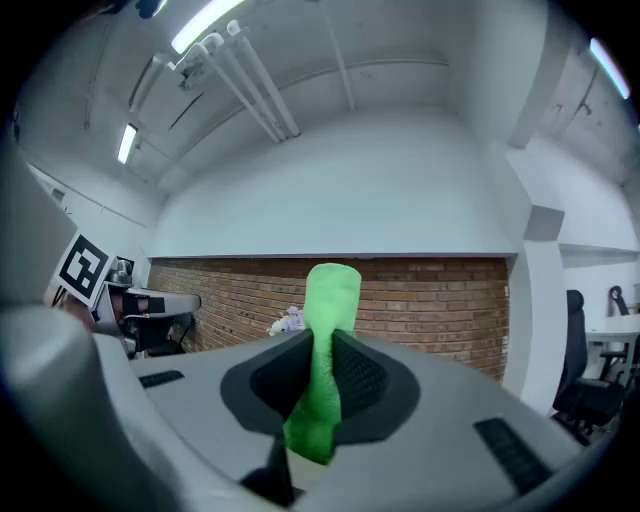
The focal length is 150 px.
### How far away from the viewer does point [417, 357] sit (millimetres)?
59 millimetres

### How far away from the viewer does point [307, 190] sit (millimetres)?
1061 millimetres

### How far away from the viewer does point [420, 175] sit (millimetres)?
815 millimetres

### How far away from the viewer does point [346, 161] sit (millimetres)?
1030 millimetres

### How far away from the viewer does point [331, 169] sit (millimetres)?
1049 millimetres

### How far away from the viewer does point [441, 172] sit (millimetres)?
772 millimetres

